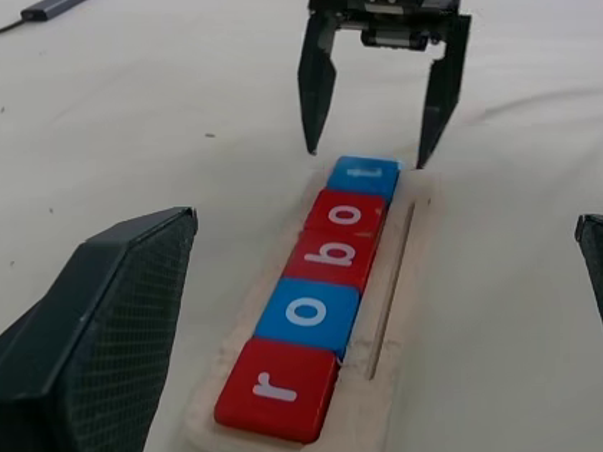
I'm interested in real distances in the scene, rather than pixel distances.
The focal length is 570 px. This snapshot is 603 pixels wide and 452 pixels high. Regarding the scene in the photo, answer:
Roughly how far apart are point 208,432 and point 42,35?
483 millimetres

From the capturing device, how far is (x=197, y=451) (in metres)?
0.188

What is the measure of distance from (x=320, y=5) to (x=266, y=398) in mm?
180

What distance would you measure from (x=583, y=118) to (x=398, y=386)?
0.818 feet

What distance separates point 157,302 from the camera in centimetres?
8.4

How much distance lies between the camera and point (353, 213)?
10.30 inches

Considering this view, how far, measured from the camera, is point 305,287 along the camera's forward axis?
22.3 centimetres

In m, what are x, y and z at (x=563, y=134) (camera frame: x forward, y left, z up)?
(0.338, -0.163, 0.057)

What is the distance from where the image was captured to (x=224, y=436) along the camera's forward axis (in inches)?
7.20

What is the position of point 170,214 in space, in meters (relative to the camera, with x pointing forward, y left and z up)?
(0.101, 0.023, 0.002)

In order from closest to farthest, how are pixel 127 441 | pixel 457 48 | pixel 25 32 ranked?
pixel 127 441
pixel 457 48
pixel 25 32

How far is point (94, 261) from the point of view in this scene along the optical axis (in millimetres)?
76

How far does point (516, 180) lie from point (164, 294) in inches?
10.04

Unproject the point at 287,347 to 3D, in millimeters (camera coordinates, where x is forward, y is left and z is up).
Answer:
(200, 4, -42)

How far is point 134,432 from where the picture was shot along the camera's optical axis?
3.03 inches

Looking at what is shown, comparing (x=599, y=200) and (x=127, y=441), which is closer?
(x=127, y=441)

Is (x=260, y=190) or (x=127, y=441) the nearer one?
(x=127, y=441)

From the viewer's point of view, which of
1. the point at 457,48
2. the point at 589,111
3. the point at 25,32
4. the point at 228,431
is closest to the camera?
the point at 228,431

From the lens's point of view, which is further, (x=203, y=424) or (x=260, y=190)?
(x=260, y=190)

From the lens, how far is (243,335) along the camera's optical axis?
21.3cm

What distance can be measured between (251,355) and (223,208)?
0.351ft

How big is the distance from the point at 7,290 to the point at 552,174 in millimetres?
274

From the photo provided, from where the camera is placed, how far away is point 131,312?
0.247ft
